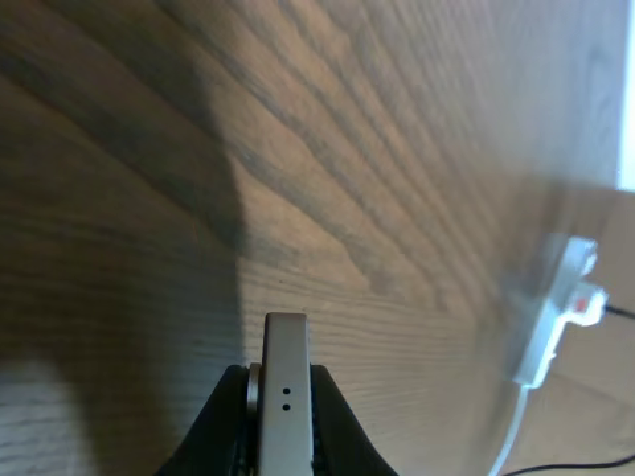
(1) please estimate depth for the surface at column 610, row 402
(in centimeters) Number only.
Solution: 87.8
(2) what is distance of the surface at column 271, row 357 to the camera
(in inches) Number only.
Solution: 2.9
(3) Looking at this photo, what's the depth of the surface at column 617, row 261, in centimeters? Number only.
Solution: 91.6
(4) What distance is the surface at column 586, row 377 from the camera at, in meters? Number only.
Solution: 0.905
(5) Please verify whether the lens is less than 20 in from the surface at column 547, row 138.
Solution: yes
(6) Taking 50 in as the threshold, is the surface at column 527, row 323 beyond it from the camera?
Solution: no
